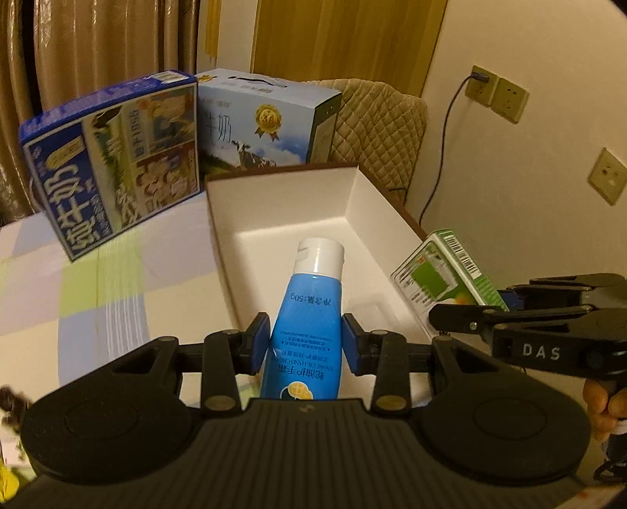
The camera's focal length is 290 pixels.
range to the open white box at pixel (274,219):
19 inches
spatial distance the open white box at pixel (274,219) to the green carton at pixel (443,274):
13 inches
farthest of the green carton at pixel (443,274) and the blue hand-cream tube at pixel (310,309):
the green carton
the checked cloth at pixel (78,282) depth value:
14 inches
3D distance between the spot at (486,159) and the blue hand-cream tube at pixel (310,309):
28 inches
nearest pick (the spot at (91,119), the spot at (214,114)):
the spot at (91,119)
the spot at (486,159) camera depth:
24 inches
